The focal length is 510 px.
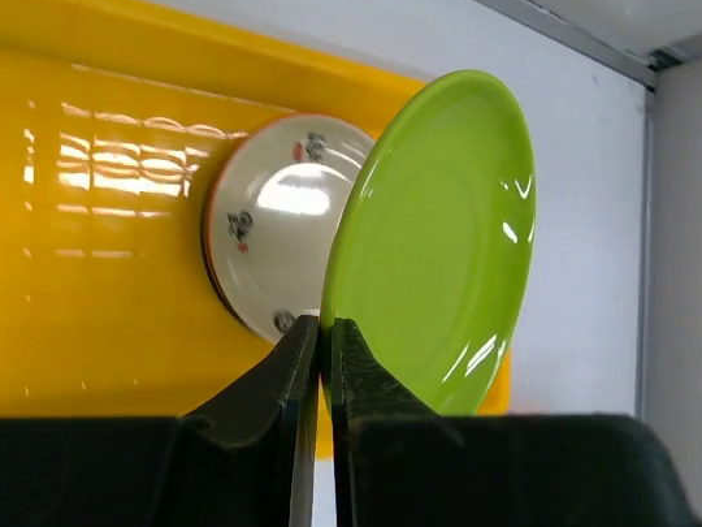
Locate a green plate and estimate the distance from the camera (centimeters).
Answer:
[432,240], 18.2 centimeters

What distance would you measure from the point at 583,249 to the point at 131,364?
46.4cm

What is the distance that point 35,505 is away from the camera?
0.03 meters

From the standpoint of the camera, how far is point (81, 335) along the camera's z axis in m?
0.28

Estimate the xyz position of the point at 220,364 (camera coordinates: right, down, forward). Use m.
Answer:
(-0.083, 0.065, 0.323)

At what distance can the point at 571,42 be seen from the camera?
538 millimetres

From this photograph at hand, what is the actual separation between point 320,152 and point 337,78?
4.6 centimetres

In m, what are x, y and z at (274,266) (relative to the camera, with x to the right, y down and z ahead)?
(-0.047, 0.002, 0.312)

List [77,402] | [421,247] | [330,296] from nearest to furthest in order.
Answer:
1. [330,296]
2. [421,247]
3. [77,402]

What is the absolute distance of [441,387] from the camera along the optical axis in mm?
210

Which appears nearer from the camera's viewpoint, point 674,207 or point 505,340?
point 505,340

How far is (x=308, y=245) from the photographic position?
1.066ft

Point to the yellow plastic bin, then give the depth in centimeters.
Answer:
(56, 277), 27.0 centimeters

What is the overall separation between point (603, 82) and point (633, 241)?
0.19 metres

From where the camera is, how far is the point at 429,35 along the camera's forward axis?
0.42 metres

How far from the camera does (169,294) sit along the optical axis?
0.999 feet

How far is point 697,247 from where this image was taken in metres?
0.64

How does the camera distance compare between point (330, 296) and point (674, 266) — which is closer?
point (330, 296)

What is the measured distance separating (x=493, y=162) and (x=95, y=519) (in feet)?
0.63
